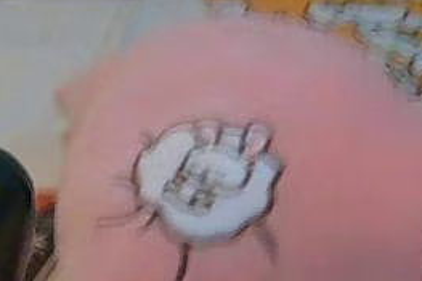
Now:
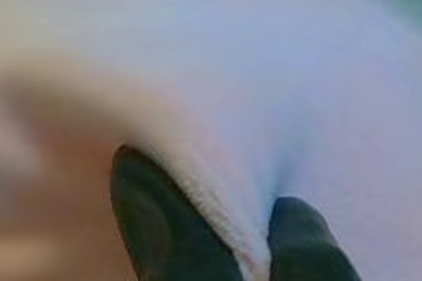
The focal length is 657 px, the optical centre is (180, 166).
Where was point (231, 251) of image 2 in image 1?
moved
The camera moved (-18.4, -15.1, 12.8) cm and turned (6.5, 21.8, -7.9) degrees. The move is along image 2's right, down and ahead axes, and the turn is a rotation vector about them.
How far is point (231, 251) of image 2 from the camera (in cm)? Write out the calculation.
In image 1: it moved, so can't triangulate
Estimated depth ~ 7.5 cm
